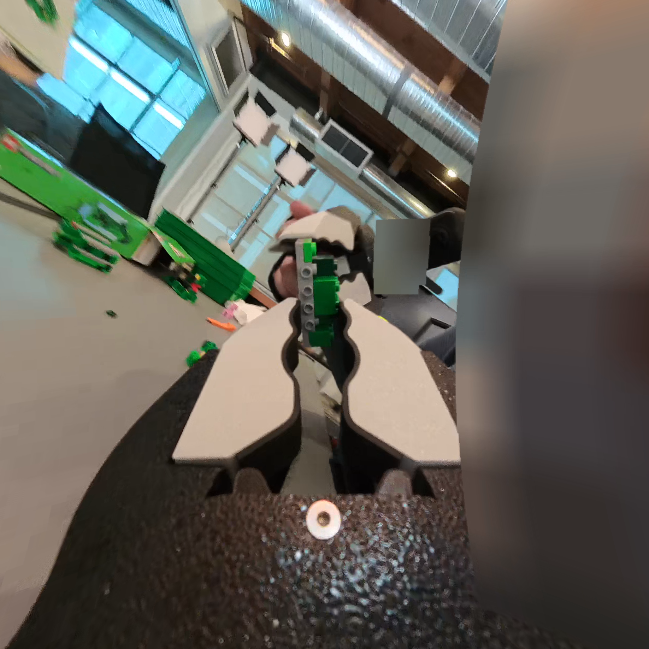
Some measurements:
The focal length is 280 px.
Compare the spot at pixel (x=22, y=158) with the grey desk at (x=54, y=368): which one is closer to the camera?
the grey desk at (x=54, y=368)

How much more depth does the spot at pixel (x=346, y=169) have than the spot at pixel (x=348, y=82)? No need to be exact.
approx. 1.2 meters

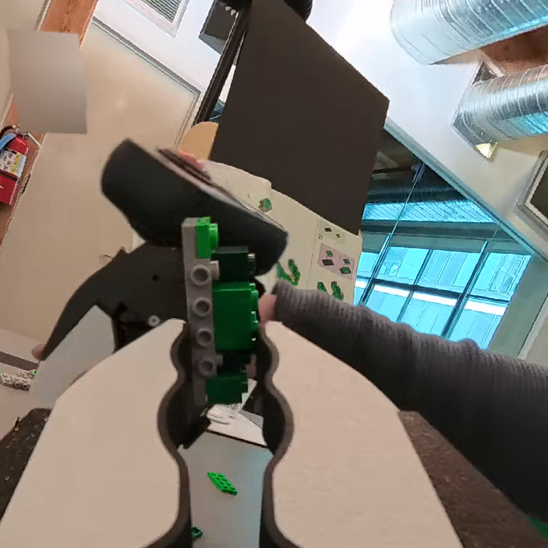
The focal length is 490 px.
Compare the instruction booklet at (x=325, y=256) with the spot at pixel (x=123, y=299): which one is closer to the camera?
the spot at pixel (x=123, y=299)

